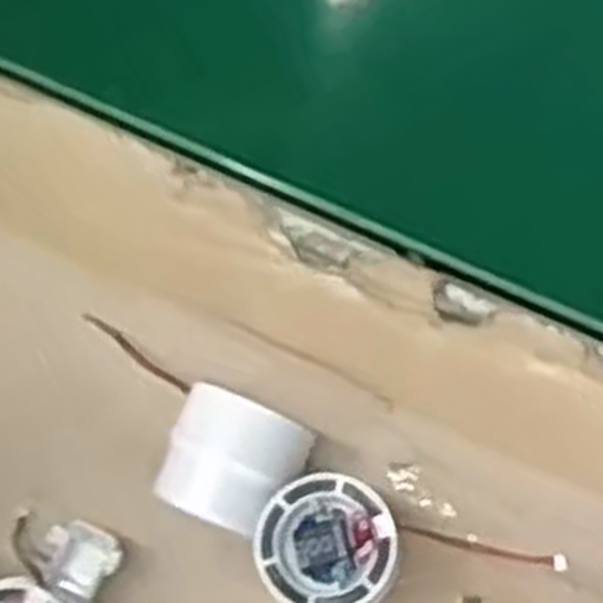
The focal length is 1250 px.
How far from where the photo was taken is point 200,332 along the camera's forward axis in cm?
53.6

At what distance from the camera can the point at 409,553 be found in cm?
50.3

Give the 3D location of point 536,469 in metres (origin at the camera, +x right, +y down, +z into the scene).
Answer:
(0.098, 0.070, 0.513)

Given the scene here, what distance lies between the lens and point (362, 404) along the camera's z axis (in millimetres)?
527

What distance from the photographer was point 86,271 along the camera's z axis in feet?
1.835

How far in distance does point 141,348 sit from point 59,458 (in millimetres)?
62

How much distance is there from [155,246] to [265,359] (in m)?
0.071

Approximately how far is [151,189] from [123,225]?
20 mm

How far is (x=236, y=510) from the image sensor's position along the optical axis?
47.9 centimetres

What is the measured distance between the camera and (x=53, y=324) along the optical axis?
1.838 ft

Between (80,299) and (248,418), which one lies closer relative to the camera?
(248,418)

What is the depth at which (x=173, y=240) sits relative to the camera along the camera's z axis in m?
0.553

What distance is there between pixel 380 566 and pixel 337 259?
143 mm

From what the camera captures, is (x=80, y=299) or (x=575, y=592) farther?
(x=80, y=299)

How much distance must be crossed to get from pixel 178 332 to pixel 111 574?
0.104 metres

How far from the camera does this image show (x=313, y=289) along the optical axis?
0.542 metres

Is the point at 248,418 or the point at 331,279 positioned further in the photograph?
the point at 331,279

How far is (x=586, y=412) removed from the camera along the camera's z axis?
0.512m

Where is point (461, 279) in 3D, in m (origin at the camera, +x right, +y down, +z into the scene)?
(0.069, -0.009, 0.537)

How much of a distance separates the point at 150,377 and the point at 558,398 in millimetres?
170

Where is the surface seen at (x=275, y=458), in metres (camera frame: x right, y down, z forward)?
(-0.010, 0.061, 0.483)
